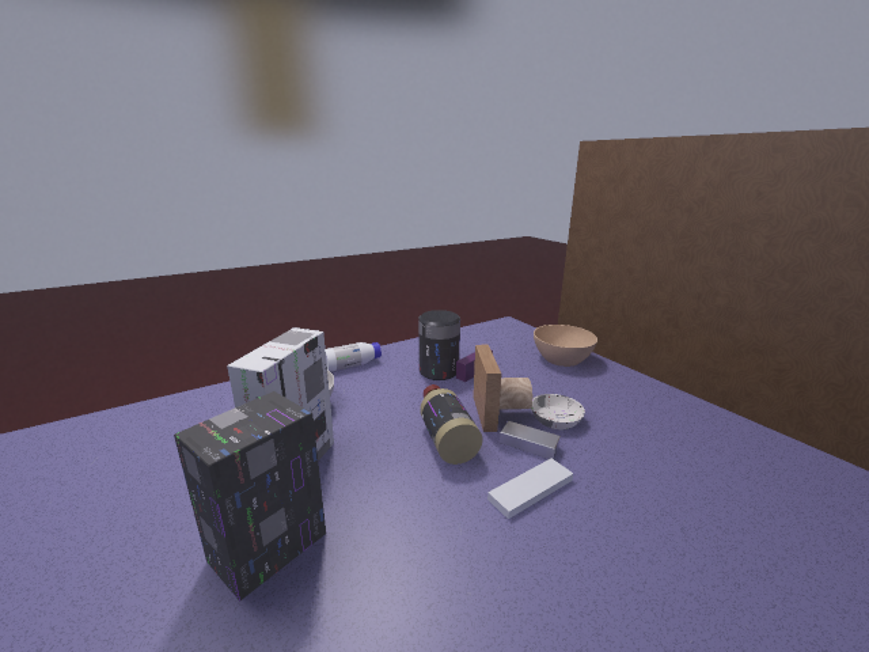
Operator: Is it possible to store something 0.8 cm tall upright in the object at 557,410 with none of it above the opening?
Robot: yes
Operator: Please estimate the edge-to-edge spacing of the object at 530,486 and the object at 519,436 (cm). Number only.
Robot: 1.0
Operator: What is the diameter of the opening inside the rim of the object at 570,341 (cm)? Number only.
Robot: 11.6
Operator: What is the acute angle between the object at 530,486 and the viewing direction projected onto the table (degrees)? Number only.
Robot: 55
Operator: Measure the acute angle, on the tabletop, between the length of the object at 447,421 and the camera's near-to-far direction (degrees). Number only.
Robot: 16
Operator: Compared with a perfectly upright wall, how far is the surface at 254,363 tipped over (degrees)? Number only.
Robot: 88
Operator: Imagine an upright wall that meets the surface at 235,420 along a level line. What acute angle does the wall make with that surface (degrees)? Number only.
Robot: 90
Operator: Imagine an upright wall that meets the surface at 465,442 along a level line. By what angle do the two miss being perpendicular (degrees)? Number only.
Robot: 90
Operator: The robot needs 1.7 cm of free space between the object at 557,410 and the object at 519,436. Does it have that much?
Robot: yes
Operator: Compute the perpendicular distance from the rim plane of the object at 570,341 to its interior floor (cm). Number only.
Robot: 4.8
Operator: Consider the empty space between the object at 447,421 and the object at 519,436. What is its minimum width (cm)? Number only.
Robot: 3.8
